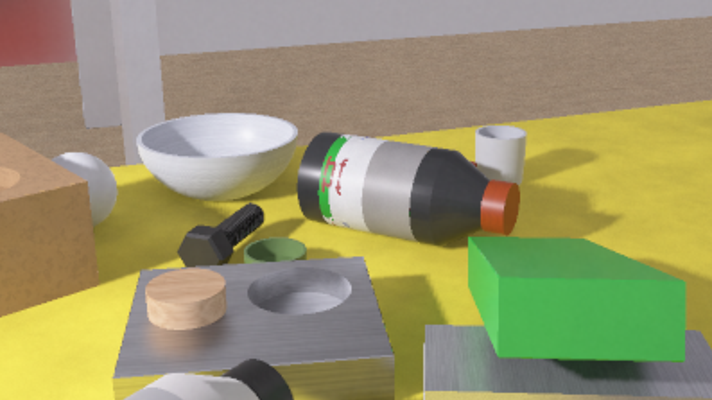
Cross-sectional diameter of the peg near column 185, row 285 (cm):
3.5
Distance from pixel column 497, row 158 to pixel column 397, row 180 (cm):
12.9
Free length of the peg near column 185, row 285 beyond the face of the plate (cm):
1.3
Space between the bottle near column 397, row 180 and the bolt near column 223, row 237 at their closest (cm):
2.1
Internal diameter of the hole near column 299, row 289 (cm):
4.9
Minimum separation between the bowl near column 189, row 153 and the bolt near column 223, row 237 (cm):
3.3
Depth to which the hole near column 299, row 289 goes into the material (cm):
1.4
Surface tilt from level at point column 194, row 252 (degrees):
90
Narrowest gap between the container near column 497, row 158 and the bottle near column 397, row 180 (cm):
7.4
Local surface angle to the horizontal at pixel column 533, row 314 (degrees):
71
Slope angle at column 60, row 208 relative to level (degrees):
90
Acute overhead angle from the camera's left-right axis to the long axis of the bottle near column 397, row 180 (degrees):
28
